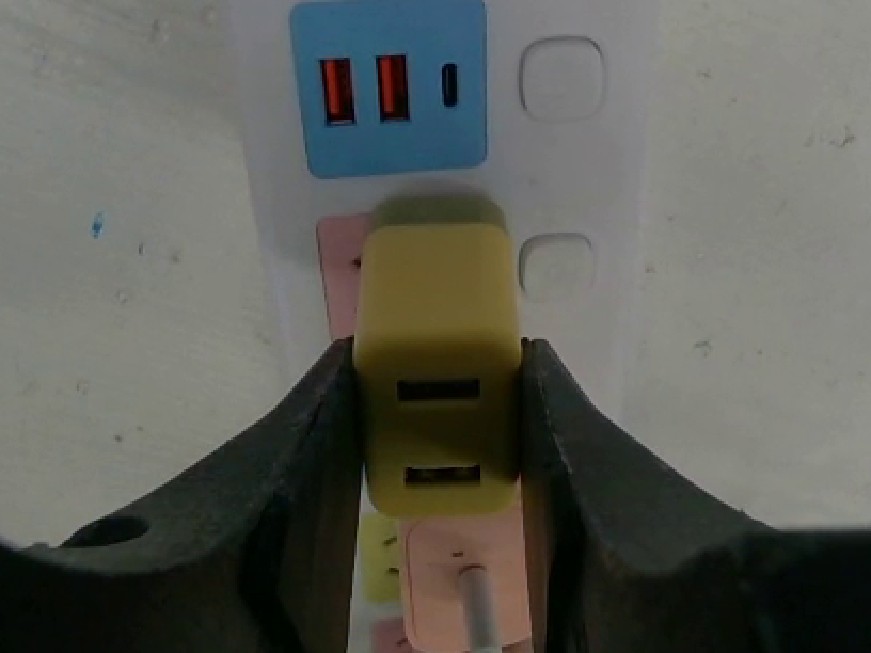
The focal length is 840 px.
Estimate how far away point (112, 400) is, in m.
0.21
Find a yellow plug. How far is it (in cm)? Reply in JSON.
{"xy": [434, 348], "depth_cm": 12.8}
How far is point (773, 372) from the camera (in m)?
0.24
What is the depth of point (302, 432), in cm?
10.0
